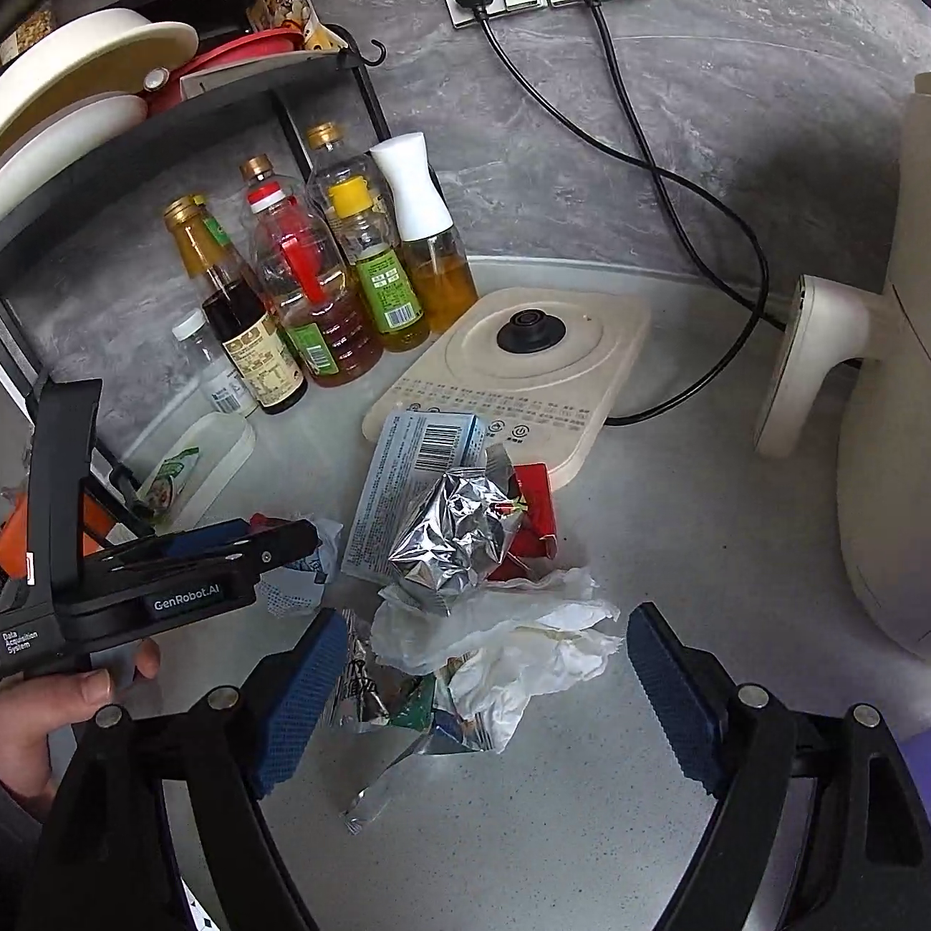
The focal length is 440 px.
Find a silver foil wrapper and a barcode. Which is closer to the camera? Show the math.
Silver foil wrapper: at (459, 531), depth ~ 19.2 cm
Barcode: at (440, 441), depth ~ 25.0 cm
Depths: 19.2 < 25.0
Closer to the camera: silver foil wrapper
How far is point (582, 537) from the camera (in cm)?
24.9
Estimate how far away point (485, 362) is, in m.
0.335
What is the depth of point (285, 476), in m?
0.356
